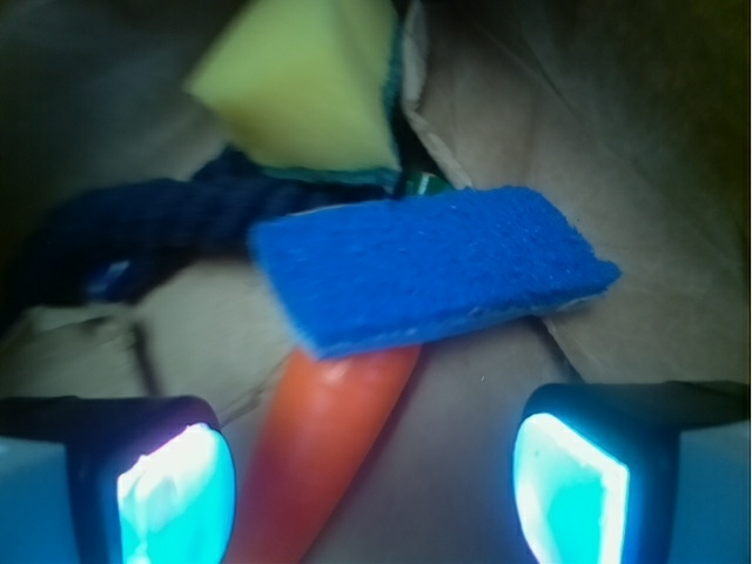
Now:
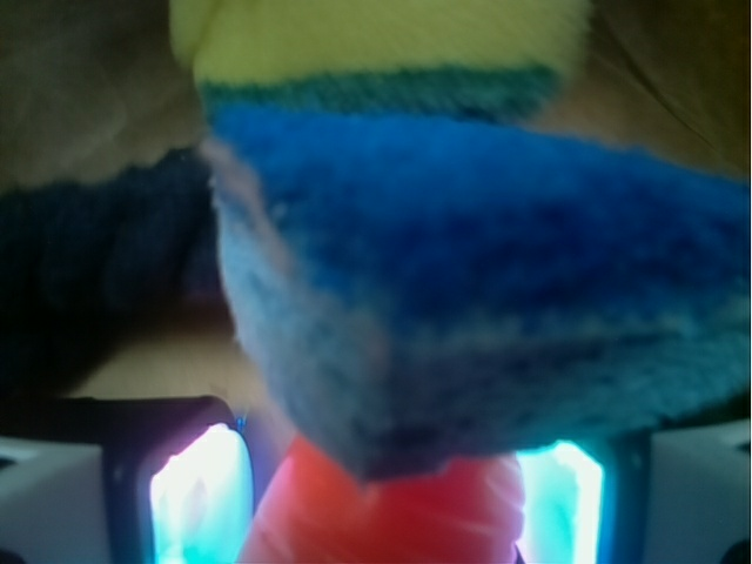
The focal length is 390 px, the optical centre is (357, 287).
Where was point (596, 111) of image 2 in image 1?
[504, 113]
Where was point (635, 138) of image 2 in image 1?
[531, 133]
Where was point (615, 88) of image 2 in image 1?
[525, 94]
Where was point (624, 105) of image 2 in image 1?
[529, 107]
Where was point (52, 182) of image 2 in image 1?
[147, 153]
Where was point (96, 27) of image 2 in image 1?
[171, 52]
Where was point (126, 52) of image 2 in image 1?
[190, 67]
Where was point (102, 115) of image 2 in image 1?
[177, 110]
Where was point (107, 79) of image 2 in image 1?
[179, 85]
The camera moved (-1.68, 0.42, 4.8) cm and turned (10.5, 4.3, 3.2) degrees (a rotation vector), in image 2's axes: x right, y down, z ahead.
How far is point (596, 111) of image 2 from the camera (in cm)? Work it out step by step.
Match in image 1: (504, 113)
Lens distortion: too large to triangulate
Depth by eye ≈ 7.7 cm
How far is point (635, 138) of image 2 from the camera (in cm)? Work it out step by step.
Match in image 1: (531, 133)
Lens distortion: too large to triangulate
Depth by eye ≈ 7.7 cm
